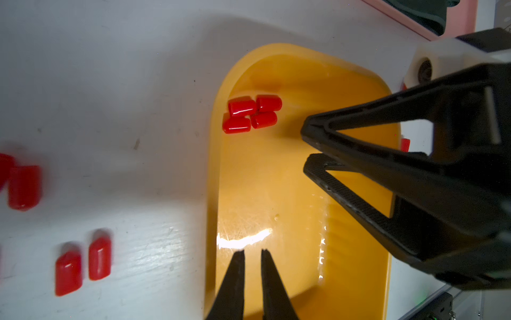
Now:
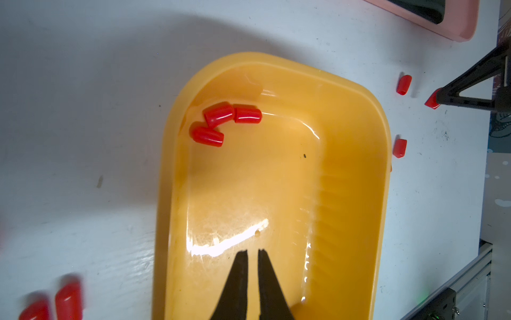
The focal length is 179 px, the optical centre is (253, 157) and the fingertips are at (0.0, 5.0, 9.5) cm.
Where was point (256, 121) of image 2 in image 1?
[276, 109]
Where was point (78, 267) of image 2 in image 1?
[110, 223]
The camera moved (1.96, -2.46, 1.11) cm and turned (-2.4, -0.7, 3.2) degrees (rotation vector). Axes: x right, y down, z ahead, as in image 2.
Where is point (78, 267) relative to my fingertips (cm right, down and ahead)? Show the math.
In image 1: (110, 223)
Lens distortion: small
Corrected for the turn = (110, 223) rotated by (2.4, 0.7, -3.2) degrees = (119, 222)
Parallax in y = 222 - 267 = -45 px
Pixels from centre = 222 - 157 = 65 px
Depth = (focal length * move down - pixels from centre * move ahead) / parallax = (179 * (-2.46) - 65 * 1.11) / (-45) = (-440.34 - 72.15) / (-45) = -512.49 / (-45) = 11.4 cm
Right of the camera ~ -11.2 cm
Down from the camera ~ 6.6 cm
From the fingertips = (right, down, depth) - fingertips = (-11.2, 6.6, 11.4) - (0.0, 5.0, 9.5) = (-11.2, 1.6, 1.9) cm
Would closing now pinch that exact spot? no
